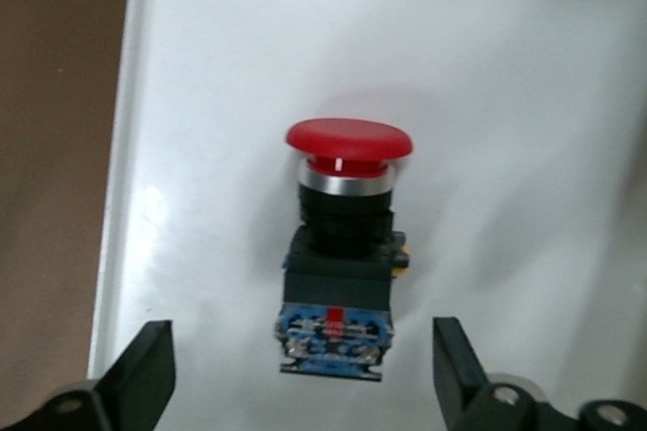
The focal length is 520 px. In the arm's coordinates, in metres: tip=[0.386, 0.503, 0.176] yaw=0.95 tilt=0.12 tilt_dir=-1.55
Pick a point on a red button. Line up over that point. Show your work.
Red button: at (344, 251)
Where the gripper would land: (307, 316)
Gap right in the image ≈ 0.012 m
Gap up in the image ≈ 0.022 m
Image right, in the arm's axes = (cos(yaw), sin(yaw)) = (cos(0.95), sin(0.95)) = (0.582, 0.813)
Image up, in the arm's axes = (-sin(yaw), cos(yaw)) = (-0.813, 0.582)
Move = gap right × image right + gap up × image up = 0.012 × (0.582, 0.813) + 0.022 × (-0.813, 0.582) = (-0.011, 0.023) m
New position = tip + move = (0.386, 0.503) + (-0.011, 0.023) = (0.375, 0.526) m
Length of the move = √((-0.011)² + 0.023²) = 0.025 m
Lined up to begin with (within 0.02 m)? 0.025 ≥ 0.02, so no
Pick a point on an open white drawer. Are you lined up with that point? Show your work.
Open white drawer: at (534, 64)
Where the gripper would land: (307, 316)
Gap right in the image ≈ 0.082 m
Gap up in the image ≈ 0.082 m
Image right, in the arm's axes = (cos(yaw), sin(yaw)) = (cos(0.95), sin(0.95)) = (0.582, 0.813)
Image up, in the arm's axes = (-sin(yaw), cos(yaw)) = (-0.813, 0.582)
Move = gap right × image right + gap up × image up = 0.082 × (0.582, 0.813) + 0.082 × (-0.813, 0.582) = (-0.019, 0.114) m
New position = tip + move = (0.386, 0.503) + (-0.019, 0.114) = (0.367, 0.617) m
Length of the move = √((-0.019)² + 0.114²) = 0.116 m
Lined up (within 0.02 m)? 0.116 ≥ 0.02, so no
